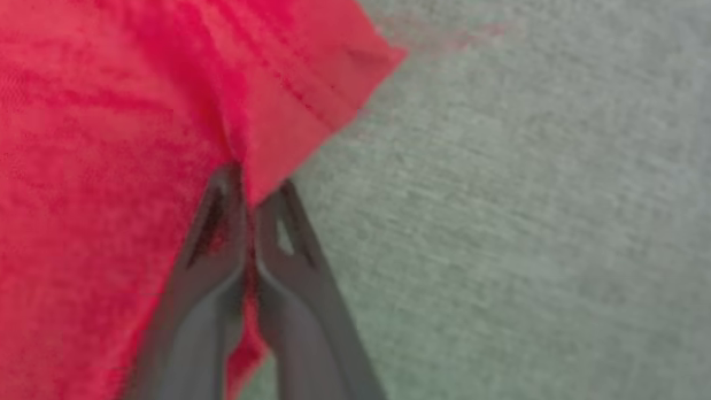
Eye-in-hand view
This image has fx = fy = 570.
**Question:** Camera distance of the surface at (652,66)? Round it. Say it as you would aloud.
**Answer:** fourteen centimetres

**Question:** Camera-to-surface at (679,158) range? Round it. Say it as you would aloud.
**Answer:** fourteen centimetres

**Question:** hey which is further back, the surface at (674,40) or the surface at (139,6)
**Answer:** the surface at (674,40)

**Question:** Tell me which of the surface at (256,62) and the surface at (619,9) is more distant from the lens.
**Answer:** the surface at (619,9)

